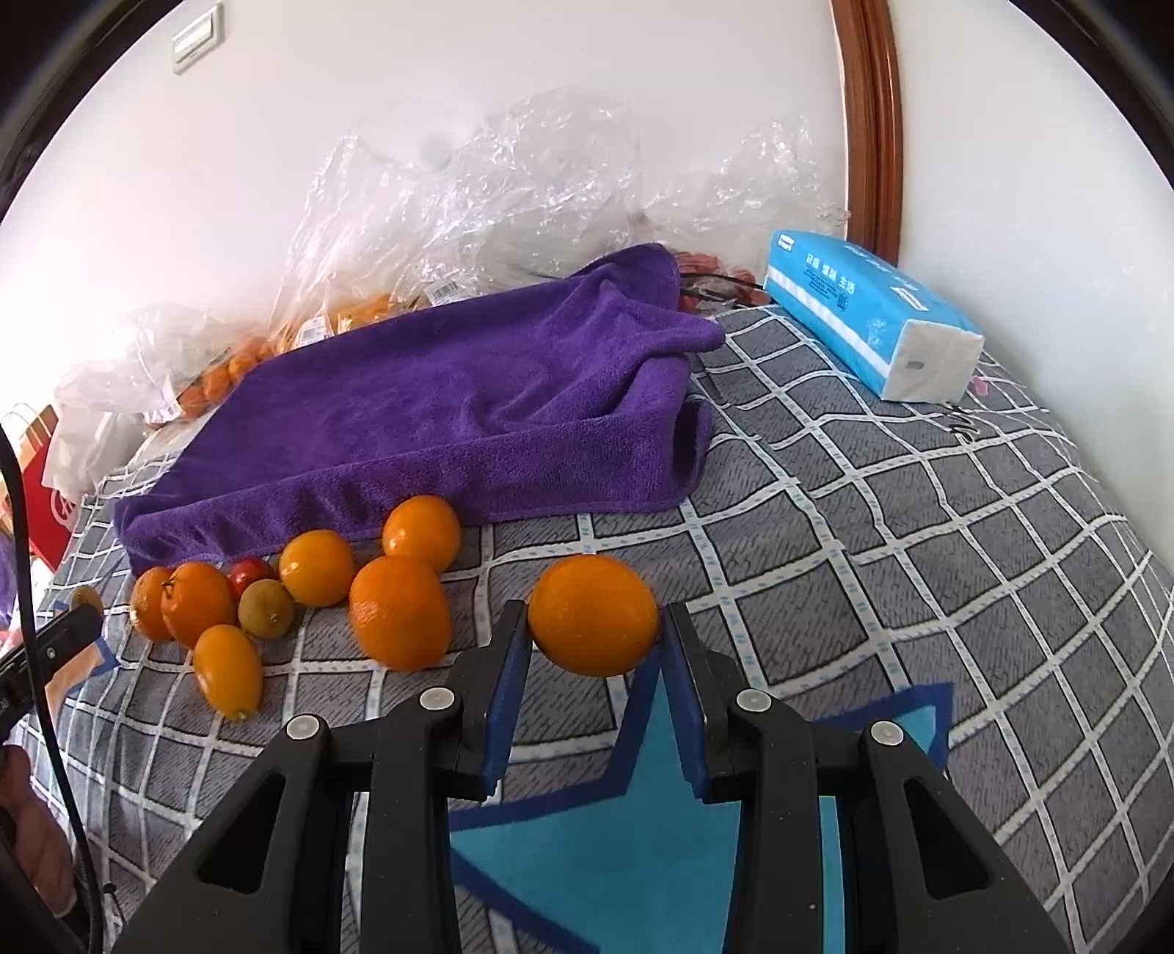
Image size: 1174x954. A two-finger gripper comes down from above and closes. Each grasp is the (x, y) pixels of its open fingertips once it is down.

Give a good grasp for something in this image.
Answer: [[331, 647], [508, 609]]

